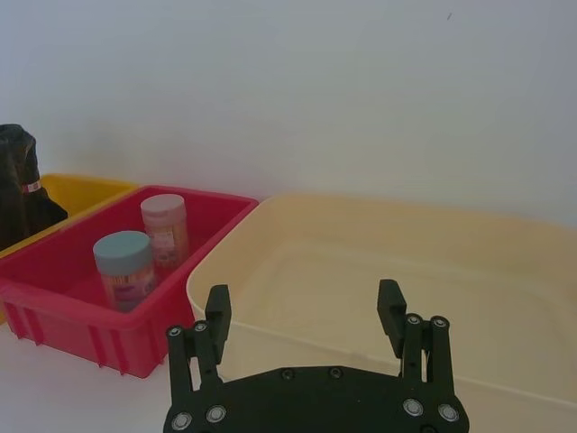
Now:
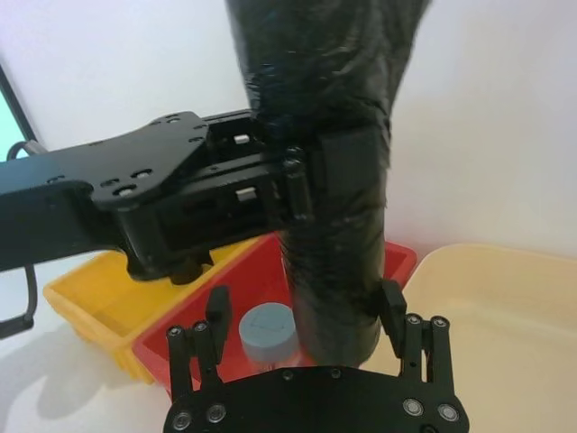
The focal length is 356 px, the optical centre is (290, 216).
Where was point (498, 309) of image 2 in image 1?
[322, 245]
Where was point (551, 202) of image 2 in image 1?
[349, 154]
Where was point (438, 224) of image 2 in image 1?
[276, 179]
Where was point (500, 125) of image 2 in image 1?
[312, 95]
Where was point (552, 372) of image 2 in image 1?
[354, 278]
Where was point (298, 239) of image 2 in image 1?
moved
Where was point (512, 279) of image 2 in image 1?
[330, 217]
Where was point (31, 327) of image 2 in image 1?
out of view
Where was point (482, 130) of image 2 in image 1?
[300, 98]
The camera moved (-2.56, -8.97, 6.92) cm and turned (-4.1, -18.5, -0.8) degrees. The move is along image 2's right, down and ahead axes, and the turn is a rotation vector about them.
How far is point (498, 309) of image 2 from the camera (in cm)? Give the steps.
Same point in image 1: (322, 245)
Lens distortion: small
Corrected for the turn = (322, 245) rotated by (4.1, 18.5, 0.8) degrees = (445, 222)
Shift in y = 222 - 309 = -87 px
Pixels from centre = 222 - 216 = 6 px
Depth = (focal length * move down - pixels from centre * move ahead) / shift = (356 * (-8.97) - 6 * 6.92) / (-87) = (-3193.32 - 41.52) / (-87) = -3234.84 / (-87) = 37.2 cm
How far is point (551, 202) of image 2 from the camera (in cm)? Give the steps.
Same point in image 1: (349, 154)
Lens distortion: small
Corrected for the turn = (349, 154) rotated by (4.1, 18.5, 0.8) degrees = (482, 120)
Shift in y = 120 - 202 = -82 px
Pixels from centre = 120 - 216 = -96 px
Depth = (focal length * move down - pixels from centre * move ahead) / shift = (356 * (-8.97) - (-96) * 6.92) / (-82) = (-3193.32 - (-664.32)) / (-82) = -2529 / (-82) = 30.8 cm
